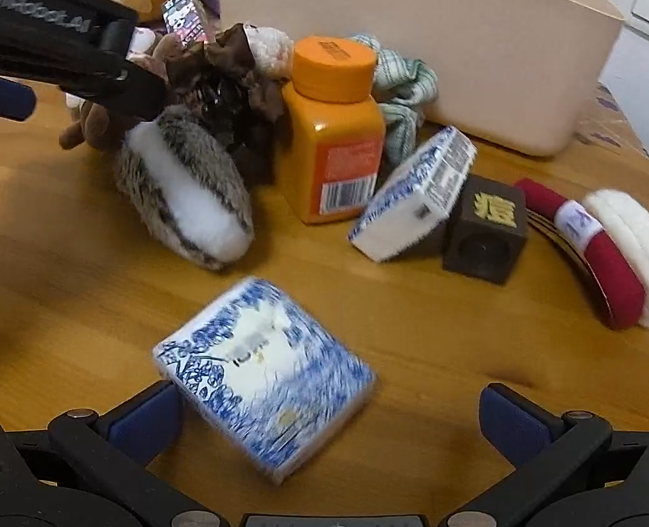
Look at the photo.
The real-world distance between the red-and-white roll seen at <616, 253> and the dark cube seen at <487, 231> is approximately 6.3 centimeters.
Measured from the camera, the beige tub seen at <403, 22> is 25.7 centimeters away.
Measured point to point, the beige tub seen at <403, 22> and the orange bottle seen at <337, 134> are 12.2 centimeters apart.
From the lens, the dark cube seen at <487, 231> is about 19.4 centimeters away.
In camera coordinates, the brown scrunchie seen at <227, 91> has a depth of 18.7 centimeters.
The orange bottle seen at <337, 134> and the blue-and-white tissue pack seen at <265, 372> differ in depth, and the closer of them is the blue-and-white tissue pack.
